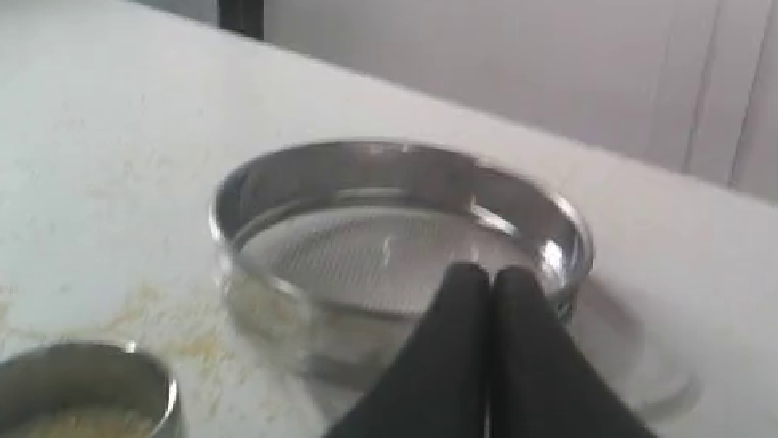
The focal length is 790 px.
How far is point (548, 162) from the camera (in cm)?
66.5
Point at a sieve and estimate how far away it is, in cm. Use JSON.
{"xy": [339, 235], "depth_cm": 50.4}
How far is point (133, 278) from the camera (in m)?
0.452
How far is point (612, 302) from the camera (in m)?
0.478
